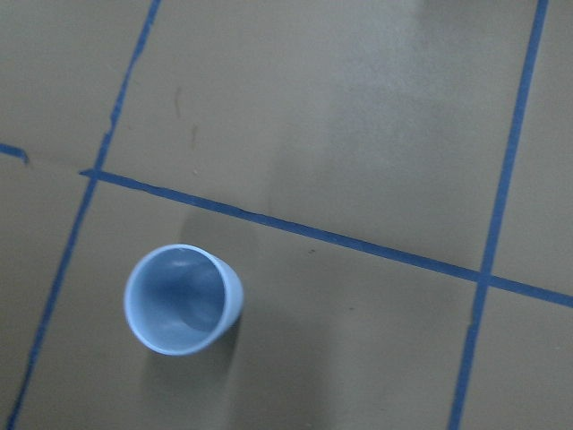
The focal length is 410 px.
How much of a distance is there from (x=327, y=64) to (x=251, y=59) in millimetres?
81

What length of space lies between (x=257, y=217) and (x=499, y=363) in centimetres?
26.0

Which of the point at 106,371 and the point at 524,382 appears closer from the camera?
the point at 524,382

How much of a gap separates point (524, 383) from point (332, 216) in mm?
227

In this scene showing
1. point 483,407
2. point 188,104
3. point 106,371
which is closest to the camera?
point 483,407

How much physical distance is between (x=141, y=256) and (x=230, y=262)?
0.299 ft

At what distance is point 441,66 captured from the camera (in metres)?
0.420

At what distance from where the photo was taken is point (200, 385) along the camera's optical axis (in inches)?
15.44

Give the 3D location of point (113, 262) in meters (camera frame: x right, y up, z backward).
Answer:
(-0.176, -0.049, -0.419)

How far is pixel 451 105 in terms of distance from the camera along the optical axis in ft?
1.355

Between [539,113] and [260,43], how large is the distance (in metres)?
0.290

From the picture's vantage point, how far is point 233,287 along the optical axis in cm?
34.9

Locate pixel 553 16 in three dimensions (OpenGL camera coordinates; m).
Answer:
(0.270, 0.200, -0.417)

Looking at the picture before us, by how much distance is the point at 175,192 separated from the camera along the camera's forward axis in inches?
16.70

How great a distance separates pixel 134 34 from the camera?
0.458m

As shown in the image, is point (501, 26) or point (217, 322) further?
point (501, 26)

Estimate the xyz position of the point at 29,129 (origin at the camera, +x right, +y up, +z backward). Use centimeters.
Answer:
(-28.2, 9.2, -45.1)

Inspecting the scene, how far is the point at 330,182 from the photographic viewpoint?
41.2 cm

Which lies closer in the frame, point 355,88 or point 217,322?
point 217,322

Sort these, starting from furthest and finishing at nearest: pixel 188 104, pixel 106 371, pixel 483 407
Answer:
pixel 188 104, pixel 106 371, pixel 483 407

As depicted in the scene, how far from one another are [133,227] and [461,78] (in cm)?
36.4

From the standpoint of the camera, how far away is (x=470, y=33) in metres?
0.423

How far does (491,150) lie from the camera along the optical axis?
1.320 ft
